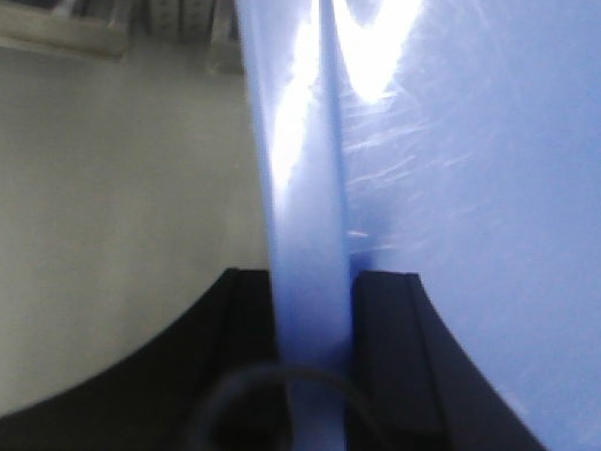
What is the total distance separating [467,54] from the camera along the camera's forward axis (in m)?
0.133

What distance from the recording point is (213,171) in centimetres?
106.8

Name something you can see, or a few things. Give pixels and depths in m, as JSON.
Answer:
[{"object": "blue tray", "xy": [506, 169], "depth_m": 0.142}]

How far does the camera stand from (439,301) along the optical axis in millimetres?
154

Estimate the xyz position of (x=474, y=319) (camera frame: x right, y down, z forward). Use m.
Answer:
(0.047, 0.025, 0.154)

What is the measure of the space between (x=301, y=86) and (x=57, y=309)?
3.396 ft

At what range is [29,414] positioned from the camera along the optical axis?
64 mm

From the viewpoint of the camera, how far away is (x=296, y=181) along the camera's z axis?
95 millimetres

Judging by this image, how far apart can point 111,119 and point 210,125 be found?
0.176 m

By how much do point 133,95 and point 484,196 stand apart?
0.977 metres

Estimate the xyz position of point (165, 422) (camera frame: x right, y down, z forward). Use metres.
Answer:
(-0.015, 0.022, 0.065)

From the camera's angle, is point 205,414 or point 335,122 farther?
point 335,122

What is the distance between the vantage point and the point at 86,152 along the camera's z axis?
1.030 m

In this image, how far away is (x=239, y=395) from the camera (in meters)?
0.076

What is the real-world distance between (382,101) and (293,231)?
0.171 feet

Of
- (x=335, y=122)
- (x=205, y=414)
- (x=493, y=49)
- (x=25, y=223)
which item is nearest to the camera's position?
(x=205, y=414)

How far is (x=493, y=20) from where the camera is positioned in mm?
130
